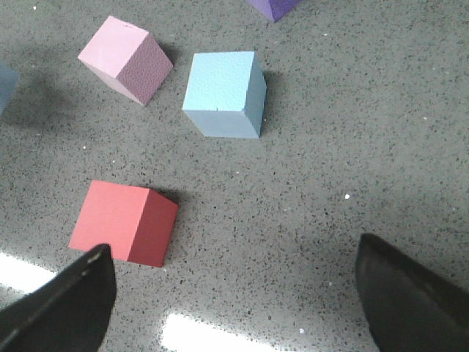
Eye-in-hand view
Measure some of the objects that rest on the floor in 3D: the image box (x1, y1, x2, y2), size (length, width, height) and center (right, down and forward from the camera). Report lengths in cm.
light blue cube: [182, 52, 267, 139], [6.0, 6.0, 6.4], [-0.4, -7.3, 34.7] cm
pink cube: [78, 16, 173, 106], [6.4, 6.3, 6.1], [-11.7, -12.3, 40.0] cm

